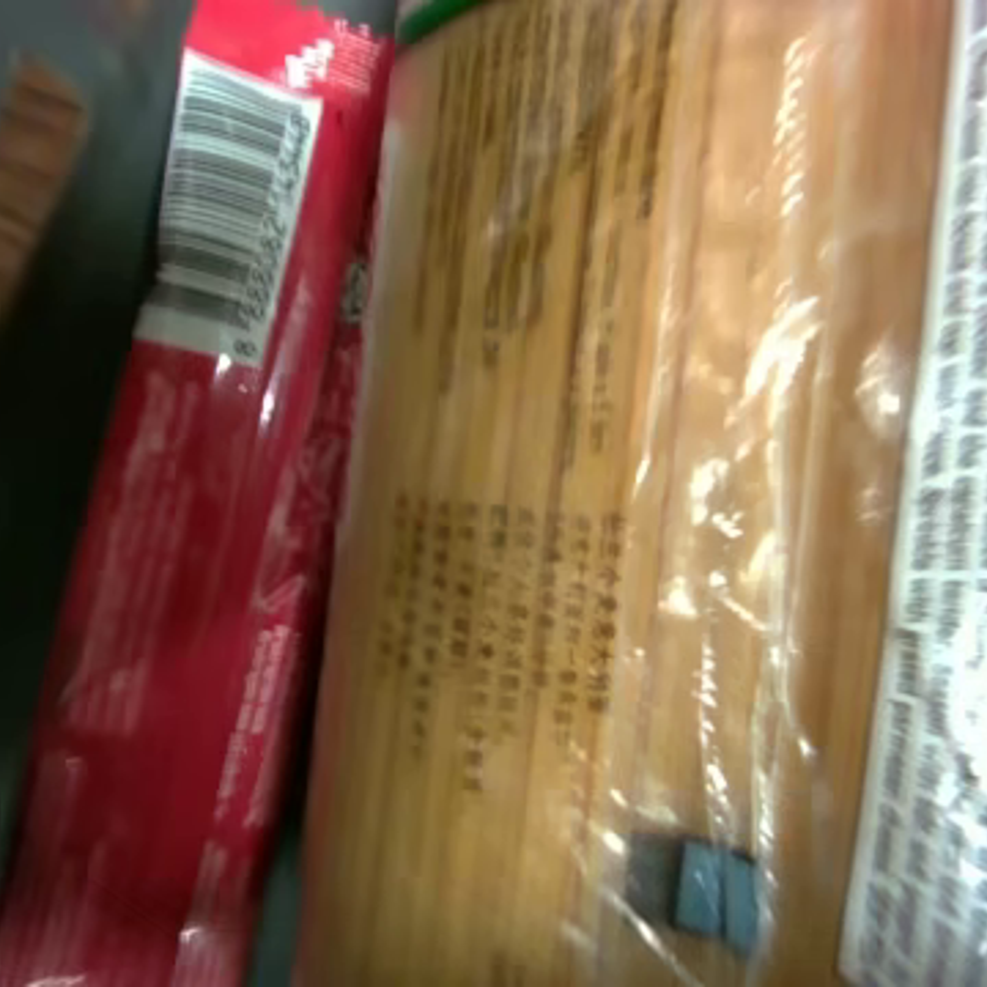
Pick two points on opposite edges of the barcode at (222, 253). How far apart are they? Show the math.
True span ≈ 2.7 cm
Opposite edges: (207, 349), (252, 79)
Apparent span = √((252 - 207)² + (349 - 79)²) = 274 px
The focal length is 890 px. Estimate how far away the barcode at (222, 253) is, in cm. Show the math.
Depth = focal length × true span / apparent span = 890 × 2.7 / 274 = 8.8 cm
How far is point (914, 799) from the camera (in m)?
0.057
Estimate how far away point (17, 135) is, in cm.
9.1
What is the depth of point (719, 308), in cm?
6.1
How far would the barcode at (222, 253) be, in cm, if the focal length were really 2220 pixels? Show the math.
Depth = focal length × true span / apparent span = 2220 × 2.7 / 274 = 21.9 cm
